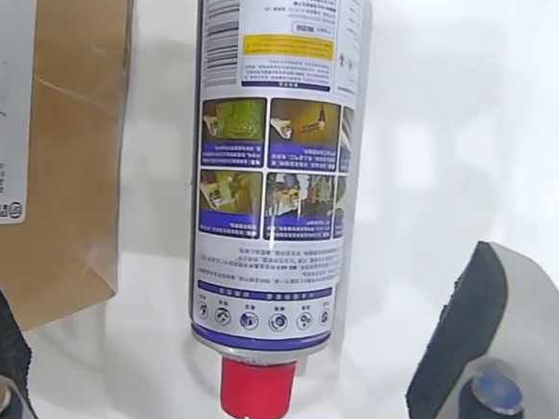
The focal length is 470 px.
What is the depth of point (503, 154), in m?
0.20
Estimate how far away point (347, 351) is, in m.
0.23
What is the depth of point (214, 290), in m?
0.19
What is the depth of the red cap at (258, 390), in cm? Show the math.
Real size ≈ 3.2 cm
Edge pixels: (220, 388), (290, 393)
Size in the image = sqrt((290 - 220)^2 + (393 - 388)^2) = 70 px
Distance = focal length * real size / size in the image = 470 * 3.2 / 70 = 21.5 cm
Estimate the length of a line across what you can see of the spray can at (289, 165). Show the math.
Real size ≈ 6.1 cm
Edge pixels: (194, 162), (351, 167)
Size in the image = sqrt((351 - 194)^2 + (167 - 162)^2) = 157 px
